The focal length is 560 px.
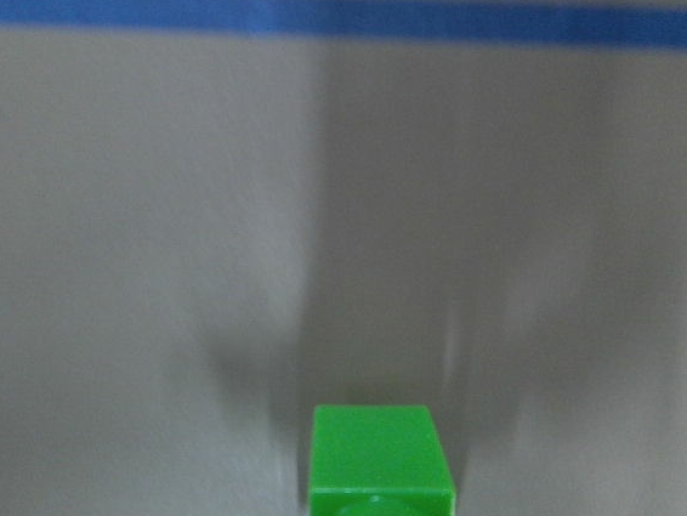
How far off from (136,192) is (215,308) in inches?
1.54

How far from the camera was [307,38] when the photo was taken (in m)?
0.15

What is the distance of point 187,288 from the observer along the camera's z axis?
6.26 inches

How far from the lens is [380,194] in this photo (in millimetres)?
154

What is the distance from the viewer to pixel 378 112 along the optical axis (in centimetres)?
15.0

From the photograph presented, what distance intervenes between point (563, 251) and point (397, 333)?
0.168ft

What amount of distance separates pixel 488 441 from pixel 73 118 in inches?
5.90

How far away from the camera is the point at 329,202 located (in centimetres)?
15.5

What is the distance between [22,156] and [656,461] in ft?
0.67

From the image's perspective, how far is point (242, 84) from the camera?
0.486 feet

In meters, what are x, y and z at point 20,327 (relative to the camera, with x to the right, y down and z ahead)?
(-0.095, 0.020, 0.161)

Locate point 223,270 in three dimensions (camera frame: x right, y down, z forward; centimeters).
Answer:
(-3.4, 0.3, 15.8)

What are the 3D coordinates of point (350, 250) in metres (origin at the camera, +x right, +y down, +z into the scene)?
(0.002, -0.002, 0.157)

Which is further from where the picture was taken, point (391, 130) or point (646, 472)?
point (646, 472)

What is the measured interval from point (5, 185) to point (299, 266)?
3.34 inches

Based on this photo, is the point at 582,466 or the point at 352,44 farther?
the point at 582,466

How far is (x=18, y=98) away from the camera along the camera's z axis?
0.487ft

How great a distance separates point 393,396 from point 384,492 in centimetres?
4.6

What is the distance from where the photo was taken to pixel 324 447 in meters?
0.14

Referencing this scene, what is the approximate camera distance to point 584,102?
0.15 meters
